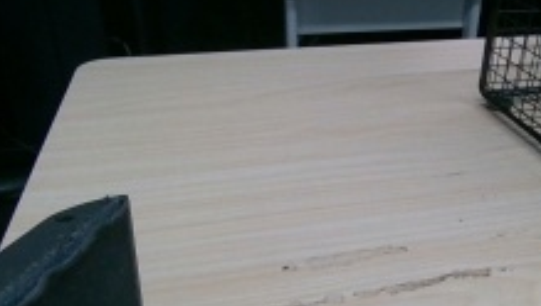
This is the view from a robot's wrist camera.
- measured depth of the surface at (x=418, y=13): 198 centimeters.
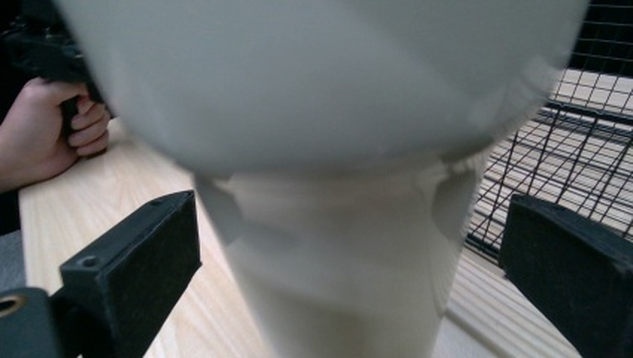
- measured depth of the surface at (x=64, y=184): 32 centimeters.
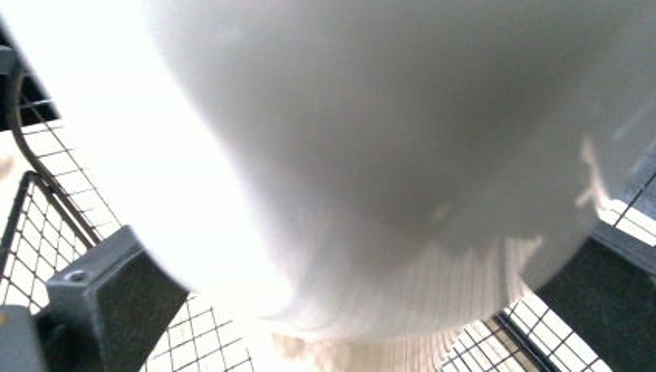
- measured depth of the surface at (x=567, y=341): 19 centimeters.
